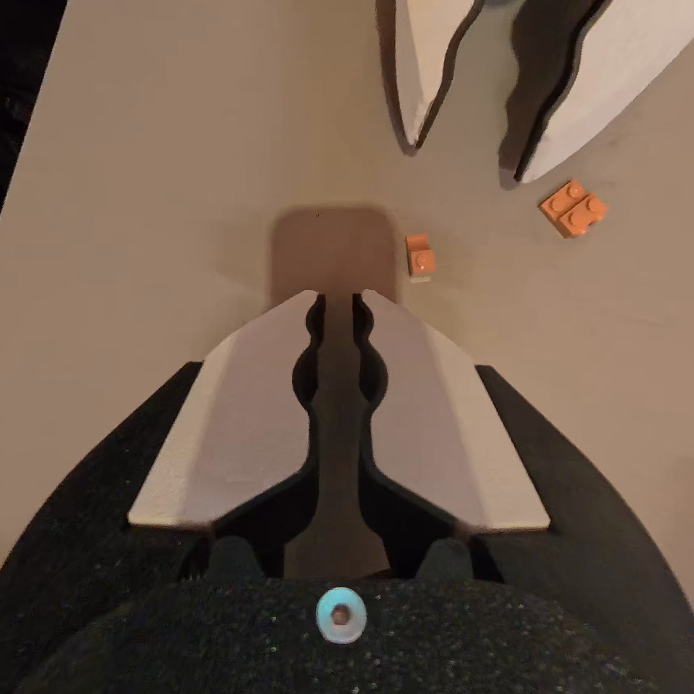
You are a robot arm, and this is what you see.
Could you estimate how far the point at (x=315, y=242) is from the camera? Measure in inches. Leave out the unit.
6

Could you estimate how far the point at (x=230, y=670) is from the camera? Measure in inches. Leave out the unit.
2

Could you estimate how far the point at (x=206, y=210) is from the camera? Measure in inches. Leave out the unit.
6

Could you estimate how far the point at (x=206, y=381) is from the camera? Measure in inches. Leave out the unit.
4

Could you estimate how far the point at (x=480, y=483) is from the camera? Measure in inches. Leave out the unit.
3

